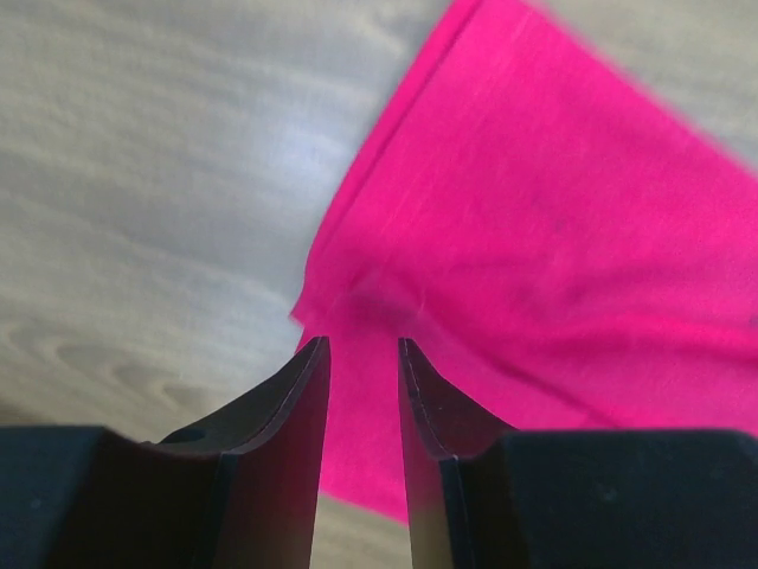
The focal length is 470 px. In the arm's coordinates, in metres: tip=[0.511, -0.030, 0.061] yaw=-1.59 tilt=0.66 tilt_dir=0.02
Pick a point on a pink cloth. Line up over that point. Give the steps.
Pink cloth: at (527, 222)
Spot straight below the gripper: (369, 316)
Offset right in the image ≈ 0.059 m
Offset up in the image ≈ 0.038 m
Image right, in the arm's axes = (cos(yaw), sin(yaw)) = (cos(-1.59), sin(-1.59)) = (-0.019, -1.000)
Image up, in the arm's axes = (-sin(yaw), cos(yaw)) = (1.000, -0.019)
Move = offset right × image right + offset up × image up = 0.059 × (-0.019, -1.000) + 0.038 × (1.000, -0.019) = (0.037, -0.060) m
New position = tip + move = (0.511, -0.030) + (0.037, -0.060) = (0.548, -0.090) m
Length of the move = √(0.037² + (-0.060)²) = 0.070 m
Already lined up (within 0.02 m)? 0.070 ≥ 0.02, so no
